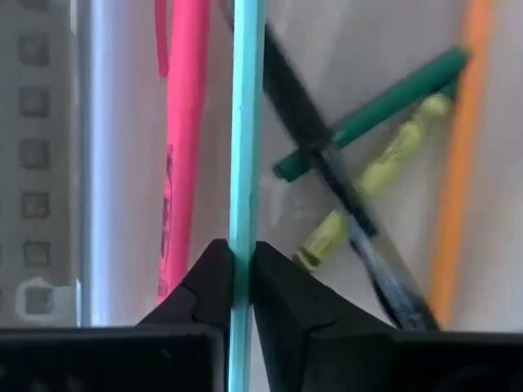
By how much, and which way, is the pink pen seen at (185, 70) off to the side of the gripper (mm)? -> left: 19 mm
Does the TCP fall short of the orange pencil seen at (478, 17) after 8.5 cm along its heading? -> no
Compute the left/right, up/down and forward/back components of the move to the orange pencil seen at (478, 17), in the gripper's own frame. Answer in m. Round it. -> right: 0.08 m, up: 0.07 m, forward: 0.04 m
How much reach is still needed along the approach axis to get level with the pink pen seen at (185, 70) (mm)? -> 16 mm
